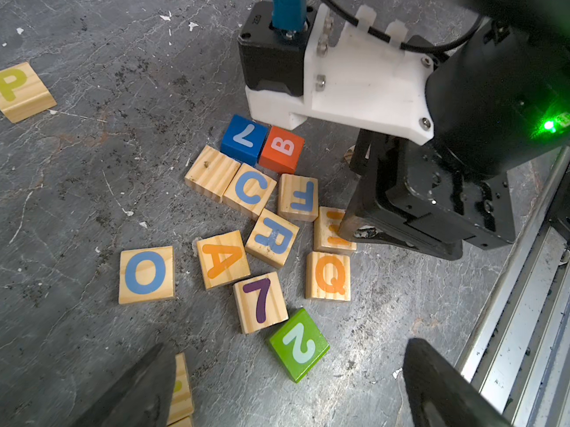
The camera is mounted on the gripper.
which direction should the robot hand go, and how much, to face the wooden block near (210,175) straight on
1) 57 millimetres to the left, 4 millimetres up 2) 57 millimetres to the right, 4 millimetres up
1
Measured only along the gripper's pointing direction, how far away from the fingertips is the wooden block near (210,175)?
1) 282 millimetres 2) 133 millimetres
2
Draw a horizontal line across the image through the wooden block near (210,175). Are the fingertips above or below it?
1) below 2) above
1
